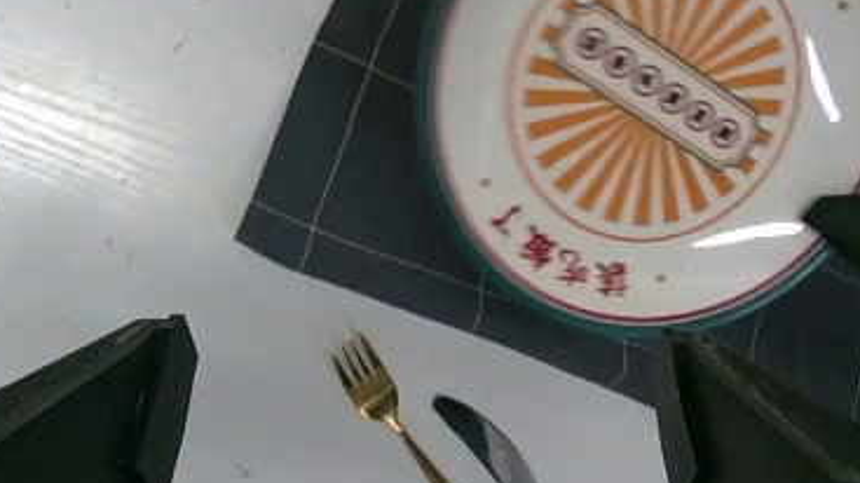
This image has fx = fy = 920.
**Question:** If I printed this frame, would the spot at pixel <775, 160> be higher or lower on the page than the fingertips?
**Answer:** The spot at pixel <775, 160> is higher in the frame.

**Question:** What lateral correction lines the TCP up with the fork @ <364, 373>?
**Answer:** For the fork @ <364, 373>: 4.3 cm left.

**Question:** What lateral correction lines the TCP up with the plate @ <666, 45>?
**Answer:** For the plate @ <666, 45>: 8.9 cm right.

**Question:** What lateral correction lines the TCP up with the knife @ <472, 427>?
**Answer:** For the knife @ <472, 427>: 1.4 cm right.

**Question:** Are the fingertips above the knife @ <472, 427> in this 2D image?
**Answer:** Yes.

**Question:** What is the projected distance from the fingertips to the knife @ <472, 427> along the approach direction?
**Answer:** 16.3 cm in the pointing direction.

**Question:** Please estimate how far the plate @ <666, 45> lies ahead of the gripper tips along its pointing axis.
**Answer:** 21.2 cm forward.

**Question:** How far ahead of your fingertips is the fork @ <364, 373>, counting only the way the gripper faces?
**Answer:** About 17.2 cm, forward only.

